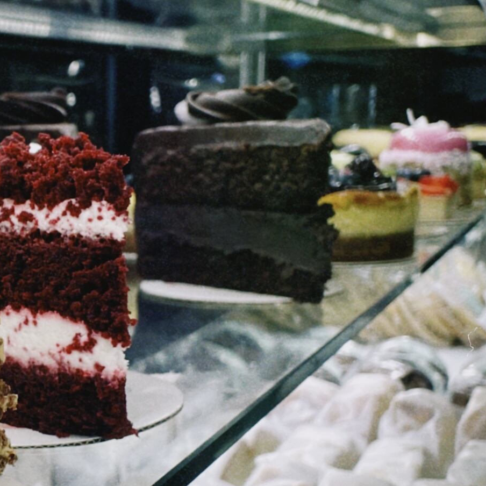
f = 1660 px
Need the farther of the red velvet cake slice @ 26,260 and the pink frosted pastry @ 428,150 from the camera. The pink frosted pastry.
